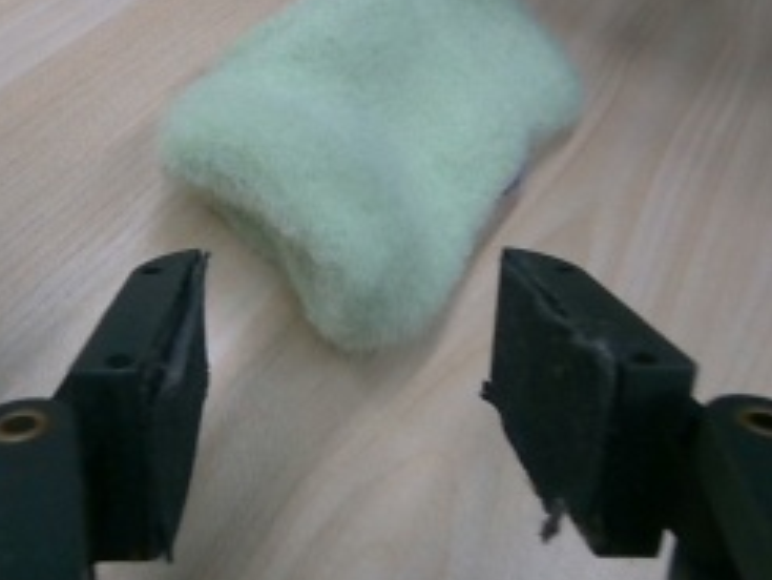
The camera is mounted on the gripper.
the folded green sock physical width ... 66 mm.
